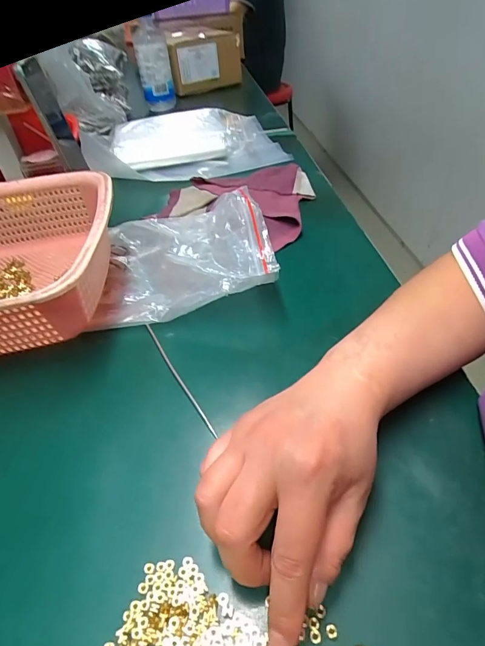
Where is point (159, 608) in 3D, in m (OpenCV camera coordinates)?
(-0.044, 0.152, 0.203)

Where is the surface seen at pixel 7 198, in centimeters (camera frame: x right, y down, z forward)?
(-27.1, -14.4, 44.0)

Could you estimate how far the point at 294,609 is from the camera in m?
0.17

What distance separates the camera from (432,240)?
1.50 meters

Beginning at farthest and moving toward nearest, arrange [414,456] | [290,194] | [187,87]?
[187,87] > [290,194] > [414,456]

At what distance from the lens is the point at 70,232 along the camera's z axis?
1.503 feet

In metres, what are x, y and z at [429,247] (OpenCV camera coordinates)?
(0.755, -0.305, 1.536)

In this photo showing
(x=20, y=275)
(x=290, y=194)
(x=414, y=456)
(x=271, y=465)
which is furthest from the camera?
(x=290, y=194)

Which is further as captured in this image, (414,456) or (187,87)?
(187,87)

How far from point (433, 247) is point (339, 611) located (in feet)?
5.18

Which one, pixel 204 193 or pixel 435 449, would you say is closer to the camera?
pixel 435 449

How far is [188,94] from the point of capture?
3.497 feet

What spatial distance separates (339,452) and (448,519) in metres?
0.10

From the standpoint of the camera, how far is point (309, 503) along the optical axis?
177 mm

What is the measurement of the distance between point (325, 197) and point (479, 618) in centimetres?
46.2

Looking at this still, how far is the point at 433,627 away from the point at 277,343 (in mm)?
237

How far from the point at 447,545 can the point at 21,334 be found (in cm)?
33.4

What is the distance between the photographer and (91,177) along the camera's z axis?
419 mm

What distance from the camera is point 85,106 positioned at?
2.374 feet

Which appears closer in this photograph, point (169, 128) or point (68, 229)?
point (68, 229)

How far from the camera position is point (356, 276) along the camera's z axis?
398mm

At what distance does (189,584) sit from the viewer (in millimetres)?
210

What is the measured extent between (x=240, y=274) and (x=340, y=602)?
0.795 ft
